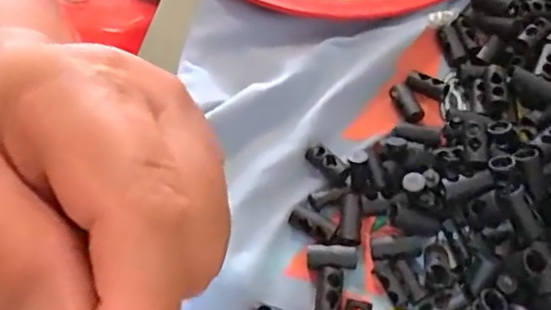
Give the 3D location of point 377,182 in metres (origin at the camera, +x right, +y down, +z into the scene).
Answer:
(0.040, 0.010, 0.223)

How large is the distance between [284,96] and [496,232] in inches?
3.90

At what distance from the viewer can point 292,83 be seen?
24.8cm

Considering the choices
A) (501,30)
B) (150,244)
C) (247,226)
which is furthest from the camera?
(501,30)

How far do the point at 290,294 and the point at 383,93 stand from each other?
9.2 cm

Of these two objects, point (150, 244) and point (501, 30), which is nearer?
point (150, 244)

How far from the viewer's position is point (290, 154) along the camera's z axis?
0.772ft

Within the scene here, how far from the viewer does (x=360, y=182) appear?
23.1 cm

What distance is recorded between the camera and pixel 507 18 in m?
0.25

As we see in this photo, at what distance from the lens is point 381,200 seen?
221mm

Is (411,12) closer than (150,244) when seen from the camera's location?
No

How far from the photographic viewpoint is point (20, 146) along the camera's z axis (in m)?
0.13

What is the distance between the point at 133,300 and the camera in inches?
4.51

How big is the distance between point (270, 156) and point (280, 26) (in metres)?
0.07

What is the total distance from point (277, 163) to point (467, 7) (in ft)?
0.38

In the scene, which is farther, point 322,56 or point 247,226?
point 322,56

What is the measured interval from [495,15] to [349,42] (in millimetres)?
68

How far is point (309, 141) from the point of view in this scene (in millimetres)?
237

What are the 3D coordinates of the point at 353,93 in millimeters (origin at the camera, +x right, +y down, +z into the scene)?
(34, -27, 246)

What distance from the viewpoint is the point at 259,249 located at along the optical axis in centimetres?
22.1

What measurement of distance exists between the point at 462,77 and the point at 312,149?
2.98 inches

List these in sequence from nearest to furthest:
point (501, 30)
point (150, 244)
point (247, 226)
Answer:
point (150, 244) → point (247, 226) → point (501, 30)

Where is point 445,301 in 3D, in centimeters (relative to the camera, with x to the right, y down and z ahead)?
(5.7, 4.8, 19.7)
